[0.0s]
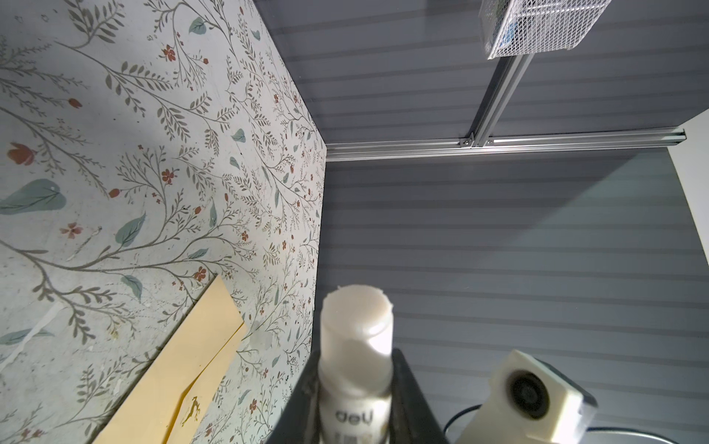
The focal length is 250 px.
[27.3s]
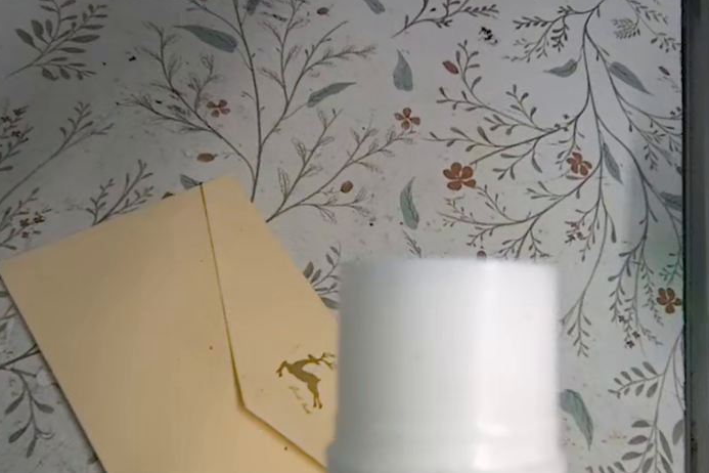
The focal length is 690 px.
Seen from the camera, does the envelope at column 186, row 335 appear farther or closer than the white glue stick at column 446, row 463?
Farther
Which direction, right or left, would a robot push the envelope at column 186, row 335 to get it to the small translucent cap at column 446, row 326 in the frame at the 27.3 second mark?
Right
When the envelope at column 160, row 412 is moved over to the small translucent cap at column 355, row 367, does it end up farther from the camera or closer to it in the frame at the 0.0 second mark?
Closer
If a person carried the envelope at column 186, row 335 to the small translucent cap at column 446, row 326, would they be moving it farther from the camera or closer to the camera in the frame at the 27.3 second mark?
Closer
